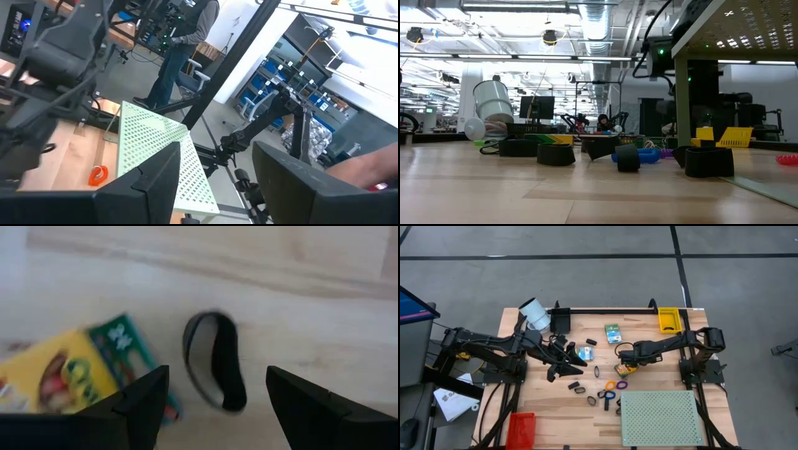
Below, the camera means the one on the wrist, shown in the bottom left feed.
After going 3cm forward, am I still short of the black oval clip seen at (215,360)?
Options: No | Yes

No

